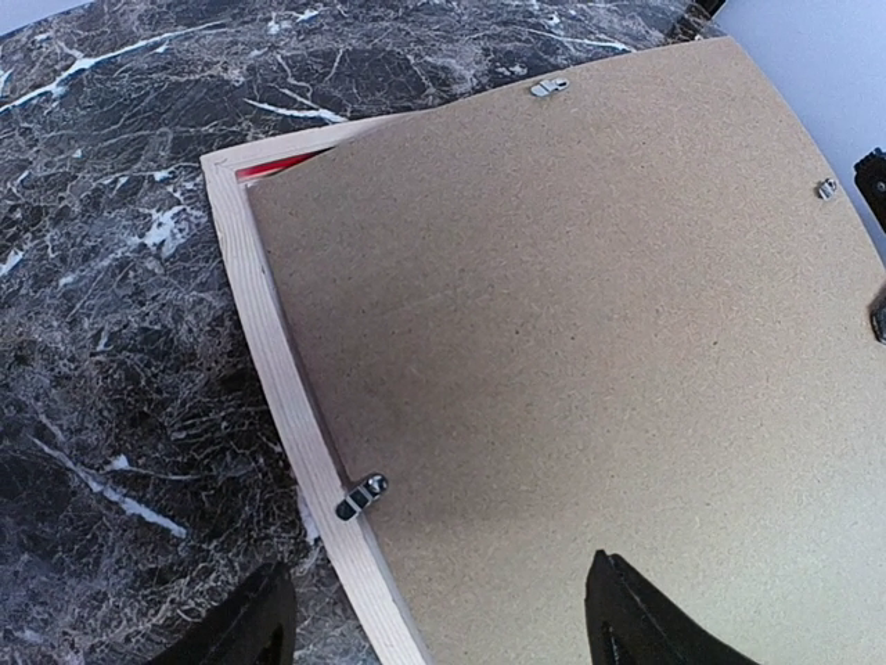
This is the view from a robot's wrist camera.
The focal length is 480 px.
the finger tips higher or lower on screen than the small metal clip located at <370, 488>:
lower
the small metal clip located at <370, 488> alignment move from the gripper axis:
left by 1.0 inches, then down by 1.6 inches
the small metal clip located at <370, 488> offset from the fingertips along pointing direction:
2.9 inches
